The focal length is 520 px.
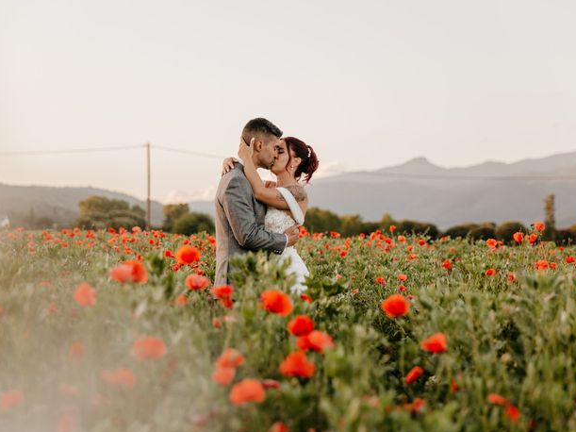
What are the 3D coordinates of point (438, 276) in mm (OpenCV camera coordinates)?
(2194, 886, 7593)

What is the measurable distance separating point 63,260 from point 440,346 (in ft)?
15.6

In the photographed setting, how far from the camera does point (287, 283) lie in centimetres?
342

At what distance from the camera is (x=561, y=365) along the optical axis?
120 inches

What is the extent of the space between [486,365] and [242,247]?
2414mm

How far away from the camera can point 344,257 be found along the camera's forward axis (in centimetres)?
929

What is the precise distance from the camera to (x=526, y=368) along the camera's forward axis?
11.4 feet

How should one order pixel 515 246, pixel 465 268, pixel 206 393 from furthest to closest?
pixel 515 246 → pixel 465 268 → pixel 206 393

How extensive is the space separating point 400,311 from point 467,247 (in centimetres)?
736

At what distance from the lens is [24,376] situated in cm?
306

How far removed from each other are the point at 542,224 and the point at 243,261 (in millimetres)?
5612

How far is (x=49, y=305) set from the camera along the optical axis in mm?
3570

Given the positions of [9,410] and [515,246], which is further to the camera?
[515,246]

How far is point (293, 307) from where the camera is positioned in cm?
334

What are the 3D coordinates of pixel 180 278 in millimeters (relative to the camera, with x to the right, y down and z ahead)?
(-784, 457, 3789)

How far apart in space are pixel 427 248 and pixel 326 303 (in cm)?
701

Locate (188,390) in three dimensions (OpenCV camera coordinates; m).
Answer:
(-0.50, 0.87, 2.58)

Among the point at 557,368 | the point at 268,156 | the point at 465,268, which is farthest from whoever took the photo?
the point at 465,268

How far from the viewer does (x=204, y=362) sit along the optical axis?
2670 mm

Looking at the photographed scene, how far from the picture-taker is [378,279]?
6.27 metres

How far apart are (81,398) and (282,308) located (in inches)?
46.7

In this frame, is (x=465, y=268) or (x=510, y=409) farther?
(x=465, y=268)

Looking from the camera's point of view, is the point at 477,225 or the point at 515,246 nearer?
the point at 515,246
